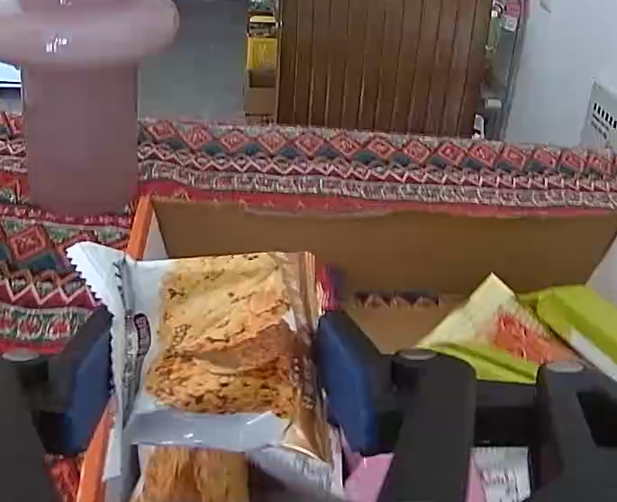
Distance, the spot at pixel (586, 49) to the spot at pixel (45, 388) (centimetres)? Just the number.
176.0

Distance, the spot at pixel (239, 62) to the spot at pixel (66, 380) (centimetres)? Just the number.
330.6

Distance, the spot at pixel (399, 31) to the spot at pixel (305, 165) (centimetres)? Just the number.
64.8

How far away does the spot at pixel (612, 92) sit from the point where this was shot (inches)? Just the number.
57.8

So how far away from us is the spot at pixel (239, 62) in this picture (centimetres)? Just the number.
325.0

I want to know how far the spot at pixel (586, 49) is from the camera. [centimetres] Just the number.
158.9

